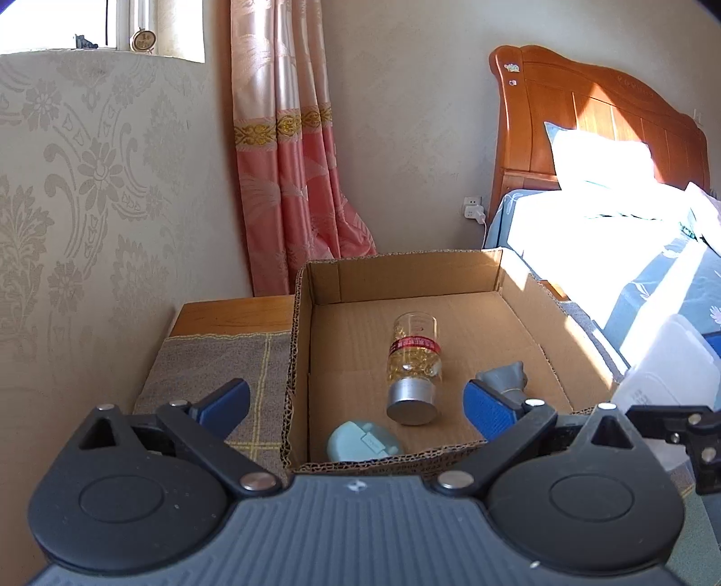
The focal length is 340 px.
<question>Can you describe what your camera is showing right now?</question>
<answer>My gripper is in front of an open cardboard box holding a few small items, in a bedroom with a pink curtain and a bed with a wooden headboard.</answer>
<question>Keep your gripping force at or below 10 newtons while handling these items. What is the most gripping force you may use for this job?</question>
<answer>10 newtons</answer>
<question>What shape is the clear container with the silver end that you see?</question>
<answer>Cylindrical</answer>
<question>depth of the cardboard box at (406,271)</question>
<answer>39.0 centimetres</answer>
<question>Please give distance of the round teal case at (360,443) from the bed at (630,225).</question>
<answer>131.7 centimetres</answer>
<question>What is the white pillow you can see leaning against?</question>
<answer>The wooden headboard</answer>
